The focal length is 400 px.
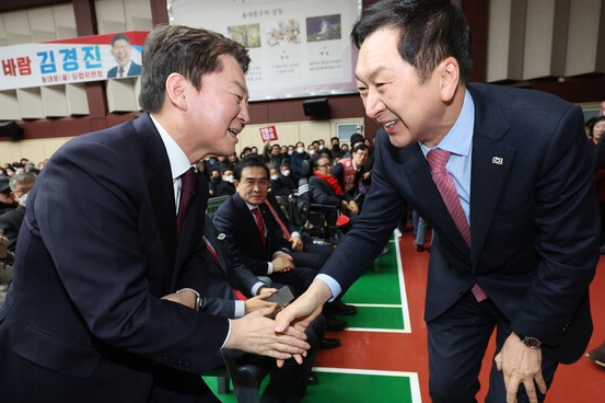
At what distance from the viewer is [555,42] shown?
1063 cm

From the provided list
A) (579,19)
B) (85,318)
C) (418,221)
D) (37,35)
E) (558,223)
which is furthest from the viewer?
(37,35)

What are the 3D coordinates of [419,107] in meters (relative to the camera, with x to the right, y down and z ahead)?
(0.35, -0.28, 1.20)

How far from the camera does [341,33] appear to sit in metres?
11.8

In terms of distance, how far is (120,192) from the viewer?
3.33 feet

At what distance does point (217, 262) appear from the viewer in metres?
2.40

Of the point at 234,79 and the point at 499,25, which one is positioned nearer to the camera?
the point at 234,79

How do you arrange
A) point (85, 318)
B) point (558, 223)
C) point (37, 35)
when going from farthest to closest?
point (37, 35) > point (558, 223) > point (85, 318)

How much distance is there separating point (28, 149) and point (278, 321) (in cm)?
1619

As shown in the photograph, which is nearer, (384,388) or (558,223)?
(558,223)

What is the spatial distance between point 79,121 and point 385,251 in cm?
1234

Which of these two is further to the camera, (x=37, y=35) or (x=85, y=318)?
(x=37, y=35)

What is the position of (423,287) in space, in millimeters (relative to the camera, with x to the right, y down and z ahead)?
(1314, 937, 4291)

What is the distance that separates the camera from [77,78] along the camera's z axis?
42.8 ft

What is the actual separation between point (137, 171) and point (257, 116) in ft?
40.1

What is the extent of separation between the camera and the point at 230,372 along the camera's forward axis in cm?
188

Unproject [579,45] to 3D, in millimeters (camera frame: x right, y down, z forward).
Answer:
(7176, -4023, 10543)

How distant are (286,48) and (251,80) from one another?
1431 millimetres

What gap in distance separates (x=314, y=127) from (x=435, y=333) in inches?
454

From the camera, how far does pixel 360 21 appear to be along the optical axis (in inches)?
49.3

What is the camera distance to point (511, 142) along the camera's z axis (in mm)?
1199

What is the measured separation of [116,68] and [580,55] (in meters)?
13.3

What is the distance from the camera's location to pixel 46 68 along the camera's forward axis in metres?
13.1
